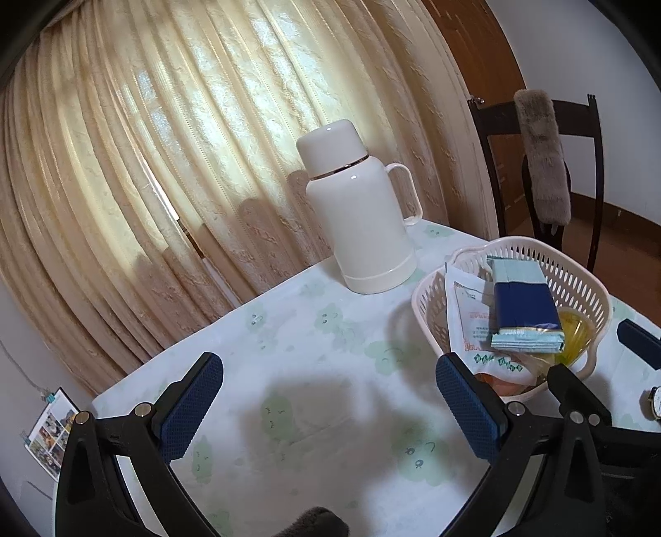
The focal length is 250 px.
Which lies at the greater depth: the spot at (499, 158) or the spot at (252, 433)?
The spot at (499, 158)
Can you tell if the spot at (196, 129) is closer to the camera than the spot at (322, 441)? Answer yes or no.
No
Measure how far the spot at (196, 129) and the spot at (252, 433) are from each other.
0.875 m
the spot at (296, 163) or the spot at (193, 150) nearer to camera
The spot at (193, 150)
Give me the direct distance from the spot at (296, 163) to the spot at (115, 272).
0.775 m
